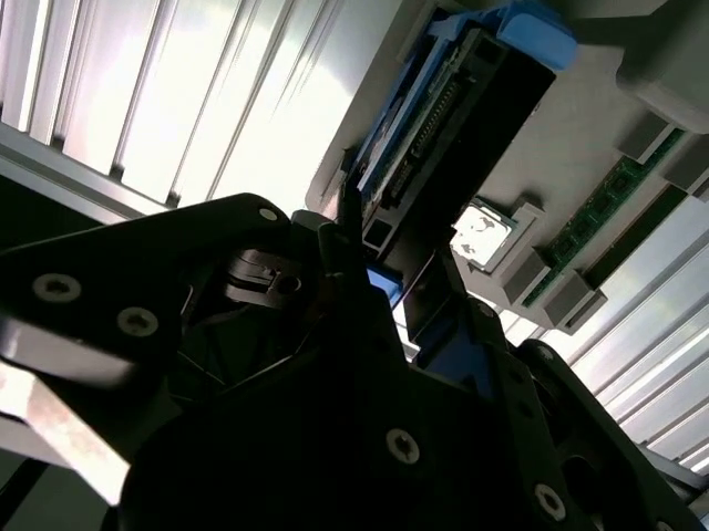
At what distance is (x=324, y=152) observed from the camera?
10.71 inches

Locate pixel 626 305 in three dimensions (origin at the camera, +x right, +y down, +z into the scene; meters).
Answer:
(0.196, 0.031, 0.312)

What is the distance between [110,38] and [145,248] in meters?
0.228

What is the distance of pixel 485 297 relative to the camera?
0.303 meters

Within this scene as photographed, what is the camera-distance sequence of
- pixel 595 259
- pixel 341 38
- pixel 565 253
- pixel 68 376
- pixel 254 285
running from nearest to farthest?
pixel 68 376 → pixel 254 285 → pixel 341 38 → pixel 565 253 → pixel 595 259

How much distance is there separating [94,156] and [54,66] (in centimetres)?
5.4

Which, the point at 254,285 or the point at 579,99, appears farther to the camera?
the point at 579,99

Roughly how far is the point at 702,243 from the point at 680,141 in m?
0.082

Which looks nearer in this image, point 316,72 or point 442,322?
point 442,322

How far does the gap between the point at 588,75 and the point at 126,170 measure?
283mm

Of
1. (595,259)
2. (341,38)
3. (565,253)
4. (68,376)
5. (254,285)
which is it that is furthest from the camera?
(595,259)

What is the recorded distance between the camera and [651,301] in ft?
1.015

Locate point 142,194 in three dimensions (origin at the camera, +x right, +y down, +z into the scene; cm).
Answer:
(-14.2, -4.7, 29.3)

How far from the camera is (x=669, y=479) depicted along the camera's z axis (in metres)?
0.398

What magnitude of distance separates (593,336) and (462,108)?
0.279 m

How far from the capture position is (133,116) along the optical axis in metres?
0.267

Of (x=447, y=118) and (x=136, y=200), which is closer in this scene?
(x=447, y=118)

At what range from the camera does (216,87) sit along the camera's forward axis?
25.7 centimetres

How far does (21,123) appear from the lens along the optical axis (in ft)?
0.894

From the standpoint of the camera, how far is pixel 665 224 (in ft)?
0.921

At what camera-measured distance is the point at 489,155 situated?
0.118 metres

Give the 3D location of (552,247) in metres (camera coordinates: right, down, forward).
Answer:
(0.128, -0.010, 0.280)

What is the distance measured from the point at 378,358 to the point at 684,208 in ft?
0.947
